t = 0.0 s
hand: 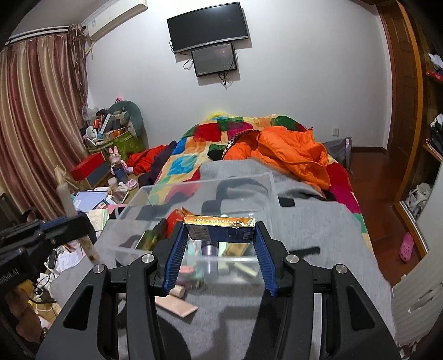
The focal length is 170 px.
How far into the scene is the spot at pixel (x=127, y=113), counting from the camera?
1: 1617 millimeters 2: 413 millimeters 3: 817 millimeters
1

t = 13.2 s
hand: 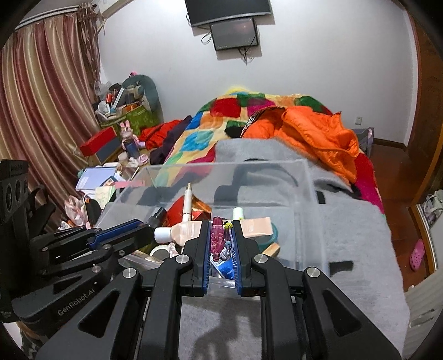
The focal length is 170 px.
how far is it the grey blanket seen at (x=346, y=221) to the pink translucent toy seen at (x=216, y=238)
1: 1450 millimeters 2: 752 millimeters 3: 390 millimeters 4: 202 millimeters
4

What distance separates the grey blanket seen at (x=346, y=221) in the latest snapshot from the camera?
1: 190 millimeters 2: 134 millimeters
1

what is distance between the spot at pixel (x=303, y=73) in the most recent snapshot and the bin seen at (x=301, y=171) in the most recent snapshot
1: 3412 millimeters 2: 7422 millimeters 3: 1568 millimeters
3

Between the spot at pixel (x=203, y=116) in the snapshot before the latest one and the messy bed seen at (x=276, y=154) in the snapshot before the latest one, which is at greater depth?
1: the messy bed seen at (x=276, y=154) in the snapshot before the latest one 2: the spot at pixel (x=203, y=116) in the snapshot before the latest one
2

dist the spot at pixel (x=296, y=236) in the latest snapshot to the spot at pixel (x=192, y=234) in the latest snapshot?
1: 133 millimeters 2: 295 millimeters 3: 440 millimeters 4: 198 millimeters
1

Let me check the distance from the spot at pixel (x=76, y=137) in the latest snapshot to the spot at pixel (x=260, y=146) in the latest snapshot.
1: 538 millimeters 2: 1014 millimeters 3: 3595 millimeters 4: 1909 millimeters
4

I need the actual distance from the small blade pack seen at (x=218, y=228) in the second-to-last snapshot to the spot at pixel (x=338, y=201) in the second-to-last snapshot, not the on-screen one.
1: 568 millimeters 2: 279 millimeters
1

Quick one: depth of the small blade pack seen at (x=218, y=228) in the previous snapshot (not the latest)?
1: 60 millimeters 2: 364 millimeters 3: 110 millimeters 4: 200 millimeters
3

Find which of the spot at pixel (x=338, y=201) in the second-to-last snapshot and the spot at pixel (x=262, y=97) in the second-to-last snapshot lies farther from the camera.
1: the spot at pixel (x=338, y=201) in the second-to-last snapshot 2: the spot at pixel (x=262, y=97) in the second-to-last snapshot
2

